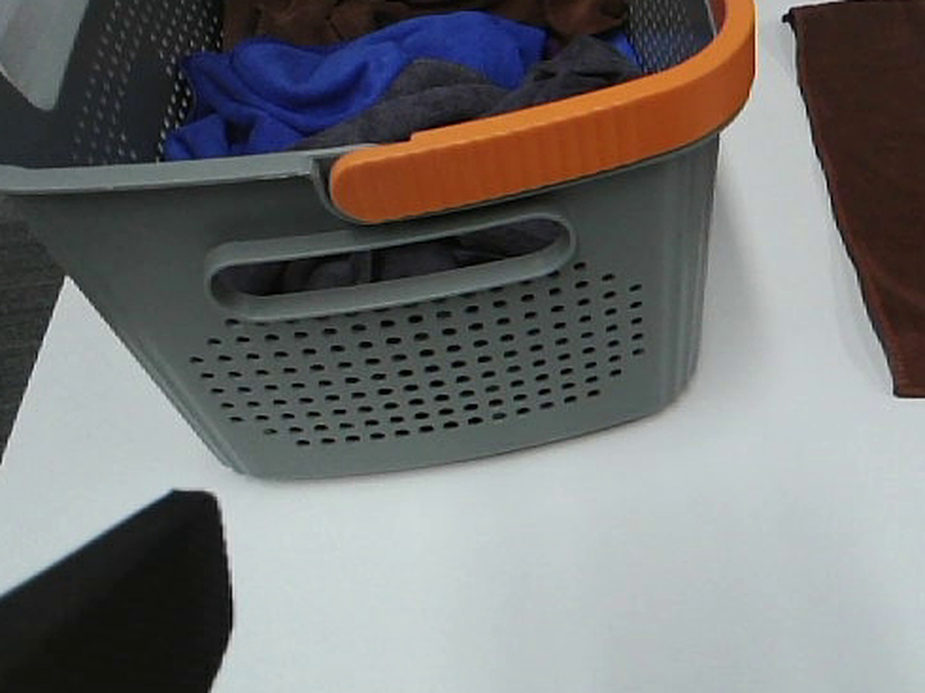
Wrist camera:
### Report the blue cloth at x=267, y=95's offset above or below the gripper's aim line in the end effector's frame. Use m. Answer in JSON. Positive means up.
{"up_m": 0.007}

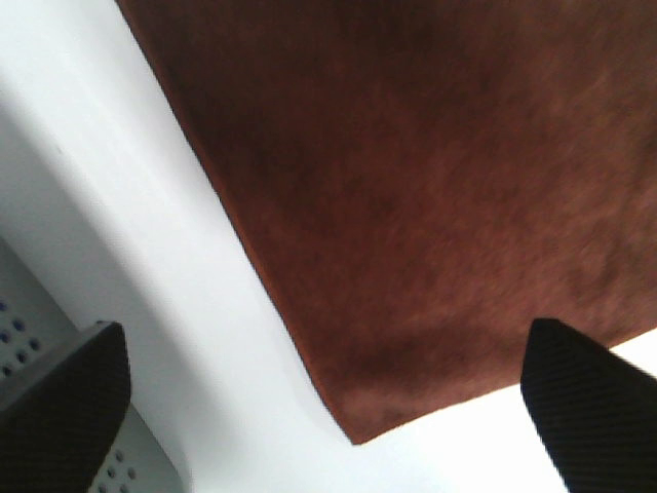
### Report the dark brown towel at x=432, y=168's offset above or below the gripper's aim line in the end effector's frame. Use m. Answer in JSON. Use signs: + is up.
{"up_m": 0.012}

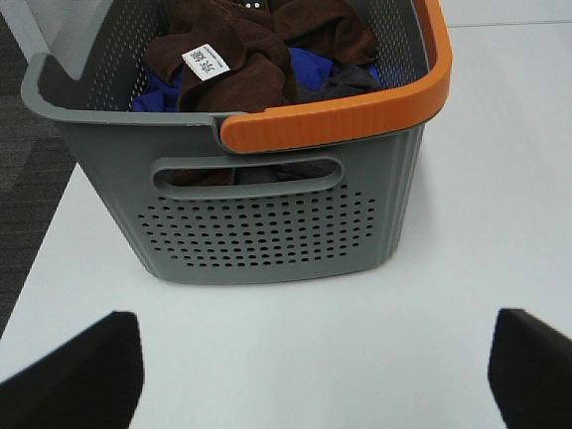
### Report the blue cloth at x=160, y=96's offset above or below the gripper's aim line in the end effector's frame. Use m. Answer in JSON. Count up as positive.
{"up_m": 0.013}

